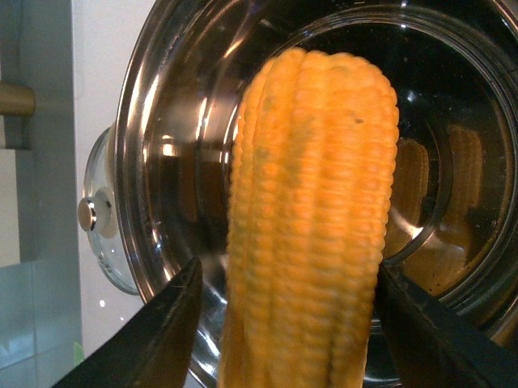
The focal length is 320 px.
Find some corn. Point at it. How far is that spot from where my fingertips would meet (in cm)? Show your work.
Where the fingertips would meet: at (284, 270), depth ~ 10.0 cm
Corn: at (313, 163), depth ~ 8.4 cm
Forward = object depth - fingertip depth = 8.4 - 10.0 = -1.6 cm
Right of the fingertips ~ 0.6 cm
Down from the fingertips ~ -3.1 cm
Distance = sqrt(forward**2 + right**2 + down**2) = sqrt((-1.6)**2 + 0.6**2 + (-3.1)**2) = 3.5 cm
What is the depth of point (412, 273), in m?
0.203
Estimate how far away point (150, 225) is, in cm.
22.8
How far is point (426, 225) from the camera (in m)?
0.199
